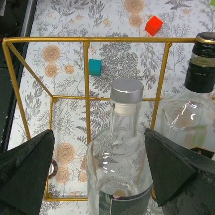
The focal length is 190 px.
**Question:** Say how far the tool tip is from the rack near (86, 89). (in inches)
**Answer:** 3.5 inches

